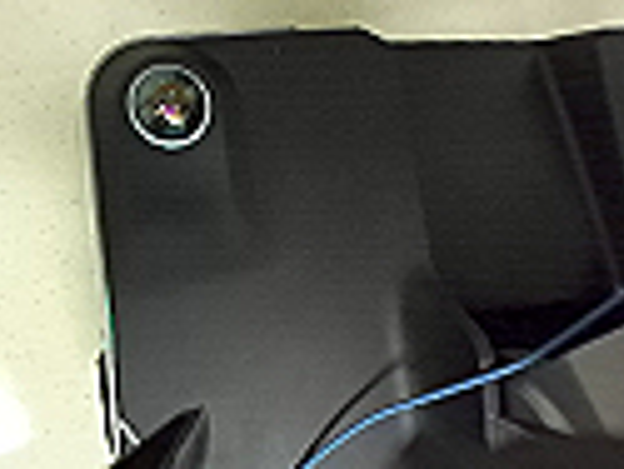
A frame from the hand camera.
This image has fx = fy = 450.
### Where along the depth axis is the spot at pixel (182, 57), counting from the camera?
30 centimeters

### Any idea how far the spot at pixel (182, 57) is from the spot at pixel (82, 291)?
38 centimeters

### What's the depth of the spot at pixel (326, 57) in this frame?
34 centimeters

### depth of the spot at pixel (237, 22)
62 centimeters

